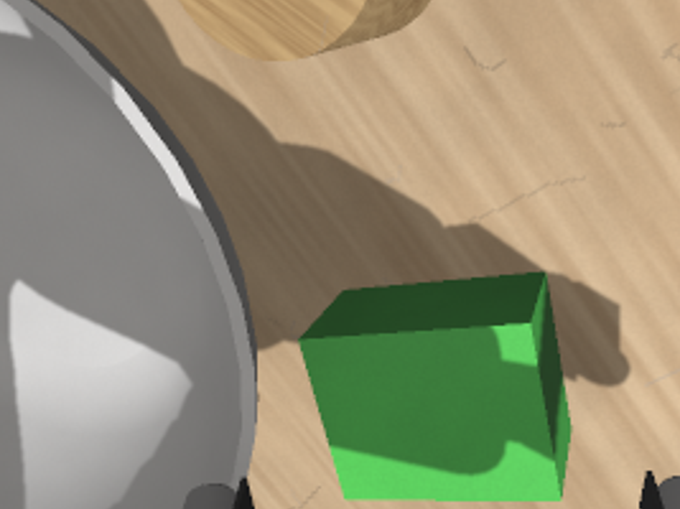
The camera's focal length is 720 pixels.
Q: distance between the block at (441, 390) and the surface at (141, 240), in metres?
Around 0.086 metres.
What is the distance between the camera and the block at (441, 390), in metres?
Around 0.142 metres.
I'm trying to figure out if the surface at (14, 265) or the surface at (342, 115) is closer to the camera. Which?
The surface at (342, 115).
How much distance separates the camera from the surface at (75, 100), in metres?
Around 0.174 metres.
